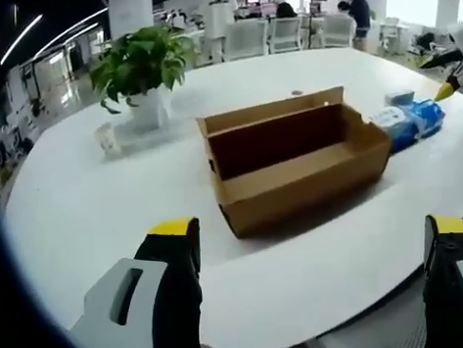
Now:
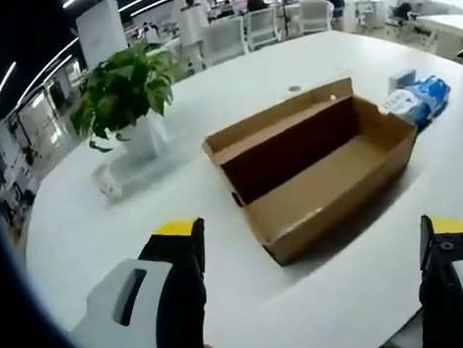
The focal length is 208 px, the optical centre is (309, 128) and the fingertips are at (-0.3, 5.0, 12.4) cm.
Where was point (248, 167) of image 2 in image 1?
[232, 145]
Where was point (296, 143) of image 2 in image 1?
[279, 134]
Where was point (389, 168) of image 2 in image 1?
[361, 170]
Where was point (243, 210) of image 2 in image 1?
[214, 175]
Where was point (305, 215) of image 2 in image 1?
[267, 188]
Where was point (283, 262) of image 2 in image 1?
[239, 233]
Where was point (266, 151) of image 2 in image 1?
[251, 135]
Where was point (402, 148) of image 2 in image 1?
[375, 154]
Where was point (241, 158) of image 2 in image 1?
[227, 135]
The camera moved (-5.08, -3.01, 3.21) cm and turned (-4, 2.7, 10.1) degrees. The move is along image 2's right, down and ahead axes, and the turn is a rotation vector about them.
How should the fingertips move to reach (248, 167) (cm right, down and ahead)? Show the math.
Same point in image 1: (232, 145)
Lens distortion: small
Without the rotation = (232, 145) rotated by (4, -2.7, -10.1) degrees = (224, 145)
Shift in x = 224 - 248 = -24 px
Pixels from centre = 224 - 309 = -85 px
Depth = (focal length * move right - pixels from centre * move ahead) / shift = (208 * (-5.08) - (-85) * 3.21) / (-24) = (-1056.64 - (-272.85)) / (-24) = -783.79 / (-24) = 32.7 cm
Right of the camera: about -10.1 cm
Down from the camera: about 6.4 cm
Offset = (right, down, depth) - fingertips = (-10.1, 6.4, 32.7) - (-0.3, 5.0, 12.4) = (-9.8, 1.4, 20.3) cm
Between the fingers? no
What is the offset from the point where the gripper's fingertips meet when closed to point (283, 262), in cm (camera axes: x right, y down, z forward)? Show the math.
Same point in image 1: (239, 233)
Lens distortion: too large to triangulate
Estimated depth: about 23.7 cm
Right of the camera: about -3.5 cm
Down from the camera: about 18.1 cm
Offset = (right, down, depth) - fingertips = (-3.5, 18.1, 23.7) - (-0.3, 5.0, 12.4) = (-3.2, 13.1, 11.3) cm
Between the fingers? no
